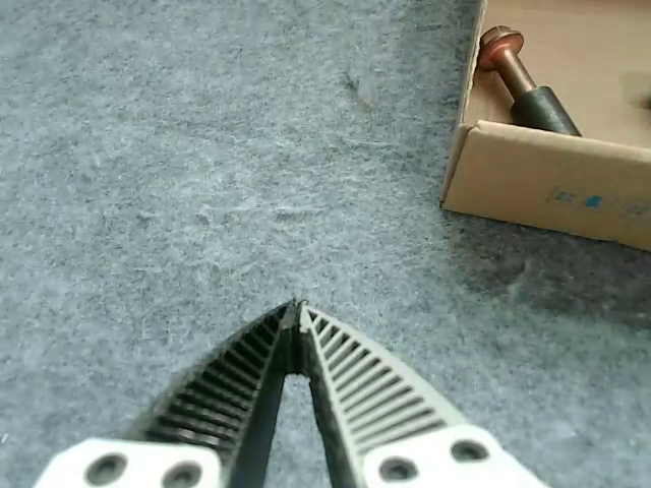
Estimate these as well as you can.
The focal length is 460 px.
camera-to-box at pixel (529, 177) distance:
14.9 cm
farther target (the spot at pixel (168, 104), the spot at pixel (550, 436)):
the spot at pixel (168, 104)
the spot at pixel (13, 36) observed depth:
25.7 cm
